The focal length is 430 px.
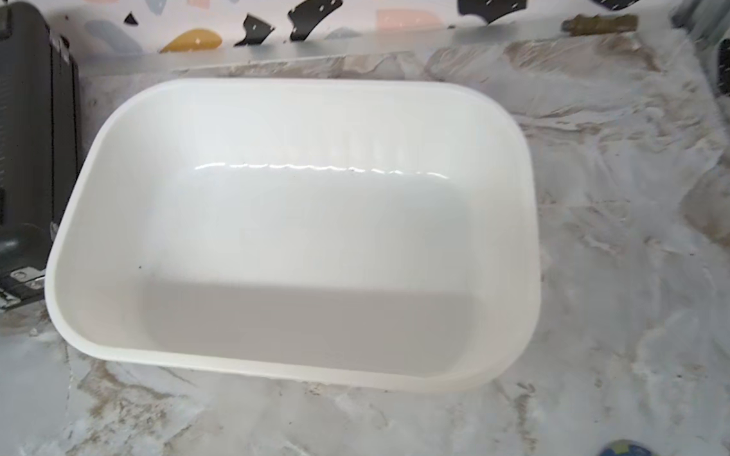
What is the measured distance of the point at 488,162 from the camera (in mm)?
272

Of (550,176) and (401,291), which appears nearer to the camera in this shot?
(401,291)

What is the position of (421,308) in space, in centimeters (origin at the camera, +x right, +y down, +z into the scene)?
(3.4, 4.6, 26.1)

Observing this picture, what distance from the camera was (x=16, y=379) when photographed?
24.3 cm

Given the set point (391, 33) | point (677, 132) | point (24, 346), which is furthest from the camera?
point (391, 33)

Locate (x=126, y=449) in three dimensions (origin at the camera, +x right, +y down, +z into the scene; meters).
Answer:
(-0.135, 0.117, 0.223)

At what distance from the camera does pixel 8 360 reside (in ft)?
0.817

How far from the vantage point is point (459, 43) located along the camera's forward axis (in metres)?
0.370

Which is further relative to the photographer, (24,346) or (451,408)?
(24,346)

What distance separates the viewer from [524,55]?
0.359 meters

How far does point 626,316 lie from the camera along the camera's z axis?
25.8cm

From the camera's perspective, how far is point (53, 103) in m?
0.294

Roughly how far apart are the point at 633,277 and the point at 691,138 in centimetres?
11.2

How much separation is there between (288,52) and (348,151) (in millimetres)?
139

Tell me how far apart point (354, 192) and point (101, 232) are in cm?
16.0

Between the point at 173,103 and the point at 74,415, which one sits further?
the point at 173,103

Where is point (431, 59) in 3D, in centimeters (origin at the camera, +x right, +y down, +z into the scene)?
(5.0, -12.1, 36.2)

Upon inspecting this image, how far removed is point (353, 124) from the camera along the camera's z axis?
0.284 metres

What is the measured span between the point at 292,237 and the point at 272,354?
76mm

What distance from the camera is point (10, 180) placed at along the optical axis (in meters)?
0.236

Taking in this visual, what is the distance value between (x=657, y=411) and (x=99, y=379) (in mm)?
316

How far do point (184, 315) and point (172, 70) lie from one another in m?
0.216

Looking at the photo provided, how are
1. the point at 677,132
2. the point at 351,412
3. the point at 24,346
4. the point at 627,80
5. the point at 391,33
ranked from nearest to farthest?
1. the point at 351,412
2. the point at 24,346
3. the point at 677,132
4. the point at 627,80
5. the point at 391,33
